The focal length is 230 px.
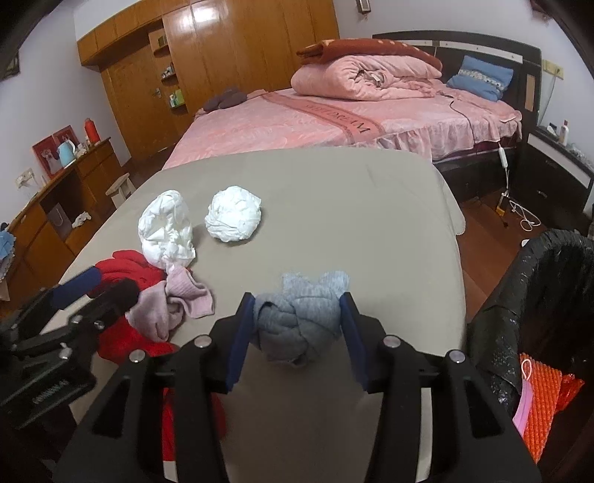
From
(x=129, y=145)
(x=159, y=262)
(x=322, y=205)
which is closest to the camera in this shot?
(x=159, y=262)

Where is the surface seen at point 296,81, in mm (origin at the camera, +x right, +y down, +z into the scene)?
(-7, -954, 1097)

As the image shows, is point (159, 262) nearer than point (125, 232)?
Yes

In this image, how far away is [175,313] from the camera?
0.156 meters

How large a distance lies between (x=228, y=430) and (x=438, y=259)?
0.195m

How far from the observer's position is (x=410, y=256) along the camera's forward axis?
168 mm

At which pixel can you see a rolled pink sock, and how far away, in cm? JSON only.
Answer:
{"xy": [175, 309], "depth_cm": 15.6}

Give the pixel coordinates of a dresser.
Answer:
[56, 208]

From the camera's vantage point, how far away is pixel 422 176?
24.8cm

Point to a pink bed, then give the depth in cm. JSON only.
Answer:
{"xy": [334, 119], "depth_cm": 67.1}

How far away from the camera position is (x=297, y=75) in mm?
1079

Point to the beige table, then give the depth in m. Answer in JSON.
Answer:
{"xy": [334, 208], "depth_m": 0.224}

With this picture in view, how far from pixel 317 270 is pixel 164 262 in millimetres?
134

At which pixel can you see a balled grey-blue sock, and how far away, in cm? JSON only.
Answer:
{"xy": [297, 323], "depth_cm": 10.6}

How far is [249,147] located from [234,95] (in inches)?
48.65

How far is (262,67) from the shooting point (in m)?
2.289

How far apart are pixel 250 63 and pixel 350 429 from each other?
328.4cm

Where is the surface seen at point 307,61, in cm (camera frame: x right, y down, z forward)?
(4.9, -96.6, 91.8)

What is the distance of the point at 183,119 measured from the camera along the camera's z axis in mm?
2561

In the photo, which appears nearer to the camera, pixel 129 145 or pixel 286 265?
pixel 286 265

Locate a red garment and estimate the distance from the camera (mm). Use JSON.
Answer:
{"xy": [126, 268], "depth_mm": 169}

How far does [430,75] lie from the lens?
79.8cm

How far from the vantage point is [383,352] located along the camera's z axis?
0.071m
